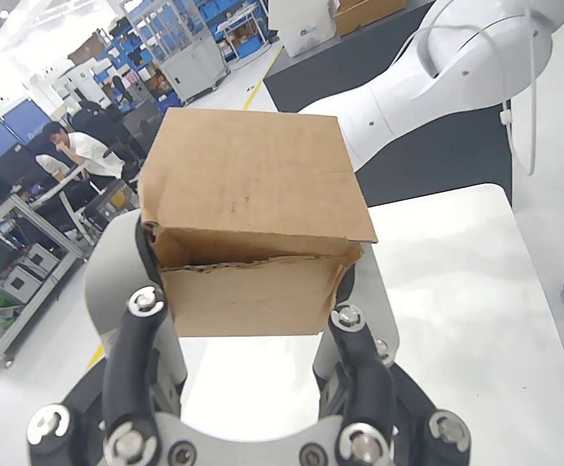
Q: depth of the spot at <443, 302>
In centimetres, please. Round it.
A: 52 centimetres.
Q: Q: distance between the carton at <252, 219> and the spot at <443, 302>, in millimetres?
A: 511 millimetres.
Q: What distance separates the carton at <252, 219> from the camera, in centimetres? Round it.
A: 10 centimetres.
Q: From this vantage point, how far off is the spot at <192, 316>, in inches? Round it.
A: 5 inches.
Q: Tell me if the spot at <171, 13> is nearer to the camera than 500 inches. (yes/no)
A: Yes.
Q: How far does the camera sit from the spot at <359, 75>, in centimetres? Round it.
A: 106 centimetres.
